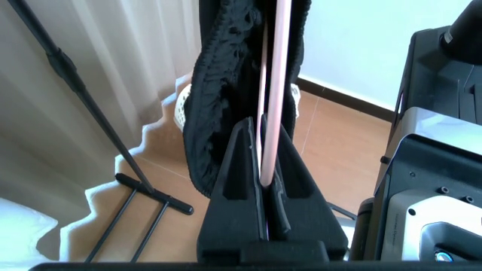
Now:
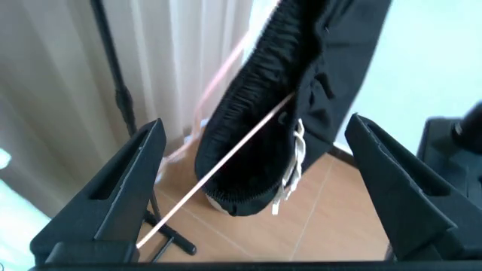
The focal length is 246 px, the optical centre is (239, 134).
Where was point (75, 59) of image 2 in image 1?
out of view
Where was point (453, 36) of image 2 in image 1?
out of view
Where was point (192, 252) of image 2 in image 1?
[189, 212]
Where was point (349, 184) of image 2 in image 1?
[336, 121]
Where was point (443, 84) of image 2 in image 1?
out of view
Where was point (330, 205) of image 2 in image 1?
[319, 145]
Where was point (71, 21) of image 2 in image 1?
out of view
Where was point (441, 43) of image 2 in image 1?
out of view
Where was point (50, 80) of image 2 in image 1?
out of view
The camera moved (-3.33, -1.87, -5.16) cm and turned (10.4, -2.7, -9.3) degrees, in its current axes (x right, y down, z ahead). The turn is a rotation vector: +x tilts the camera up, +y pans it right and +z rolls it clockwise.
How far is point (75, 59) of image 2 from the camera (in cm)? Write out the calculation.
In image 1: out of view, so can't triangulate
Estimated depth ≈ 62.7 cm
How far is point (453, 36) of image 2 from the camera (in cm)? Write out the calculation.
In image 1: out of view, so can't triangulate
Estimated depth ≈ 87.3 cm
